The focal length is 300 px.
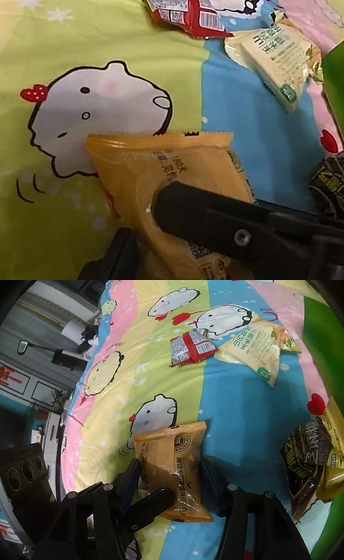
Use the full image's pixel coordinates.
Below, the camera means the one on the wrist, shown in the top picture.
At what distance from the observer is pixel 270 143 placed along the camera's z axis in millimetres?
196

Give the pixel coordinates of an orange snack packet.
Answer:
(177,175)

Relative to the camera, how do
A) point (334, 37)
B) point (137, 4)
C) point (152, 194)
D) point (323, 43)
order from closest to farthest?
point (152, 194) < point (137, 4) < point (323, 43) < point (334, 37)

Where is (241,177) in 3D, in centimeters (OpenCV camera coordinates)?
(3.1, 1.7, 13.1)

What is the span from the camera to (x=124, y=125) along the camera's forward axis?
0.150 meters

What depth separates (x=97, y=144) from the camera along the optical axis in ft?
0.398

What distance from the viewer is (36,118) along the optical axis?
0.129m

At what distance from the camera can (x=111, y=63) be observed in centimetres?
16.4

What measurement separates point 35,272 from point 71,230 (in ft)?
0.078

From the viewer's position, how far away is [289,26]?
23.4cm

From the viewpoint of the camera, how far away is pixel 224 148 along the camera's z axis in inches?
5.41

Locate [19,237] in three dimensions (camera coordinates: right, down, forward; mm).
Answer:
(-61, 37, 102)

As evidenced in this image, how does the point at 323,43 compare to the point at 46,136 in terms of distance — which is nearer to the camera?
the point at 46,136

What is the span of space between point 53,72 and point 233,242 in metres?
0.120

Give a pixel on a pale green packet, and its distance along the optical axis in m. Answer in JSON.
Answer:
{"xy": [279, 53], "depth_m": 0.215}

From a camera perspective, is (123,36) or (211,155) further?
(123,36)

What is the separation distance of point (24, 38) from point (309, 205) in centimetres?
20.8

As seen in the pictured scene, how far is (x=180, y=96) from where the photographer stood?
0.176 metres

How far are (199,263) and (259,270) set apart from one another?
34mm
